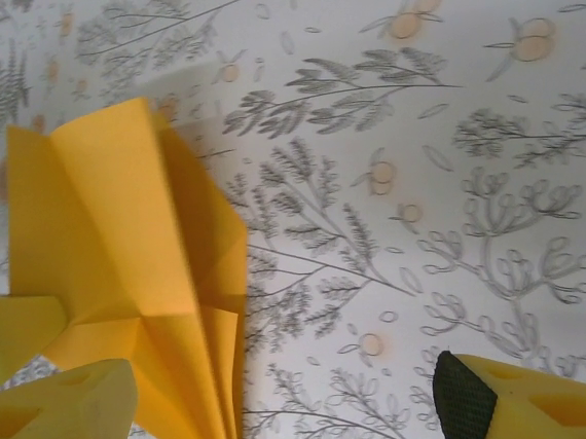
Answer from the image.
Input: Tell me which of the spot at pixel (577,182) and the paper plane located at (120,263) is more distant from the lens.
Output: The paper plane located at (120,263)
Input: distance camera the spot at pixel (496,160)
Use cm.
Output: Roughly 14.4 centimeters
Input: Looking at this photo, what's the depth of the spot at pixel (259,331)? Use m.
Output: Roughly 0.189 meters
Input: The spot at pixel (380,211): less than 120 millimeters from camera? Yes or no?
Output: No
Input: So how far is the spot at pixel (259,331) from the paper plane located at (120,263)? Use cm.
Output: Roughly 7.2 centimeters
